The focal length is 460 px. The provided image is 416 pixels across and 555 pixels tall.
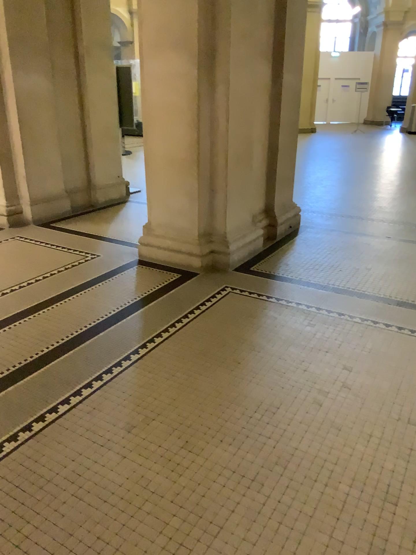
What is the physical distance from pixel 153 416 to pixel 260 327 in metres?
1.11

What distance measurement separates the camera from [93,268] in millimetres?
4086

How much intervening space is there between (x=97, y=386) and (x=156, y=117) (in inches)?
95.0

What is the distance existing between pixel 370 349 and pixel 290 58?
10.2 ft

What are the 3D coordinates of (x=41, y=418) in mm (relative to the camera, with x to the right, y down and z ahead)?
(-809, 716, 2242)

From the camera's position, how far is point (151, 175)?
13.7ft

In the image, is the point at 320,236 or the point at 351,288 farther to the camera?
the point at 320,236

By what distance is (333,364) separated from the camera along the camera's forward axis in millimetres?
2693

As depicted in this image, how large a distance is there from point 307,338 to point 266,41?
8.70 feet

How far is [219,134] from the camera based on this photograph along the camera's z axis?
3.88 metres

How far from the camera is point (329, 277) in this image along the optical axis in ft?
12.9

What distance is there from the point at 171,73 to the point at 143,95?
1.09 feet

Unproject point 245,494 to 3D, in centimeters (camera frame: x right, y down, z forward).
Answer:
(15, 88, 182)

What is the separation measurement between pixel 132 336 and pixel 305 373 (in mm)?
1126

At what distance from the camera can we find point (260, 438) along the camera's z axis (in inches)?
83.7

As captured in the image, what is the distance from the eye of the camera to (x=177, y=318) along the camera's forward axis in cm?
322

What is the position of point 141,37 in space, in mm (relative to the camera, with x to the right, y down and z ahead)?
(-545, -1929, 3787)

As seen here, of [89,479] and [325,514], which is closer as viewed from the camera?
[325,514]

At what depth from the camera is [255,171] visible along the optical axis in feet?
14.3

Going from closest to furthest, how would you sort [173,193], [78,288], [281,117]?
[78,288] < [173,193] < [281,117]

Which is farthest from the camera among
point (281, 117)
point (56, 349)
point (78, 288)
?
point (281, 117)

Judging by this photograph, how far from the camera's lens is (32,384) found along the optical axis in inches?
98.5

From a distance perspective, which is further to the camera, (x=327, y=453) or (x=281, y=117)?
(x=281, y=117)
